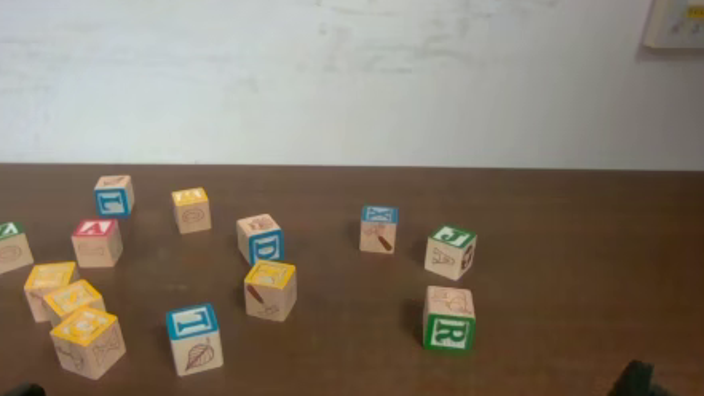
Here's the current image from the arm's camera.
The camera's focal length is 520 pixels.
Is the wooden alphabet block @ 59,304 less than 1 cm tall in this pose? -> no
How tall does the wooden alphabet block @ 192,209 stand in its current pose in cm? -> 3.2 cm
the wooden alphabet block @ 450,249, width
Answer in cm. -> 3.6 cm
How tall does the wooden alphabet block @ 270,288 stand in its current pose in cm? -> 3.4 cm
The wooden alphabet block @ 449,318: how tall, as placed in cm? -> 3.3 cm
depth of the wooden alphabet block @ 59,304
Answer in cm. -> 34.8 cm
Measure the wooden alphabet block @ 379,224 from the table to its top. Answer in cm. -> 3.4 cm
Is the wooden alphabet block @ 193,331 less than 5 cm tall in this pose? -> yes
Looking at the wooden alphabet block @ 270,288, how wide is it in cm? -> 3.6 cm
